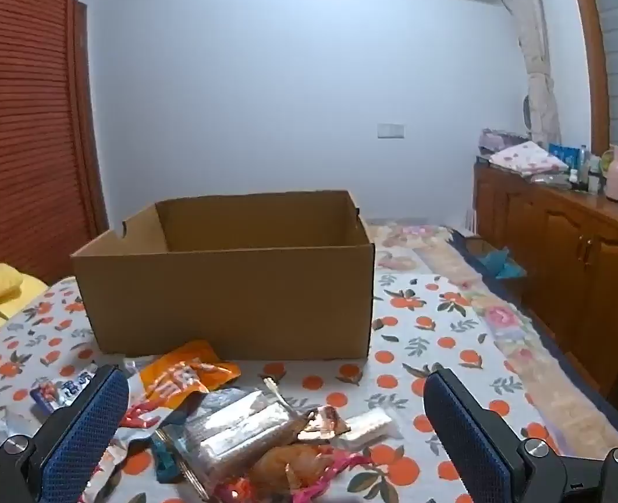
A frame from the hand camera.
Query: I'm trying to figure out if the pink-wrapped snack at x=291, y=468 or the surface at x=165, y=278 is closer to the camera. Which? Tell me briefly.
Result: Closer: the pink-wrapped snack at x=291, y=468
Query: I'm trying to figure out if the surface at x=467, y=209 or the surface at x=405, y=358 is closer to the camera. Which? Tell me briefly.
Result: Closer: the surface at x=405, y=358
Query: I'm trying to figure out if the surface at x=156, y=62 or the surface at x=543, y=58 is closer to the camera. Which? Tell me briefly.
Result: Closer: the surface at x=543, y=58
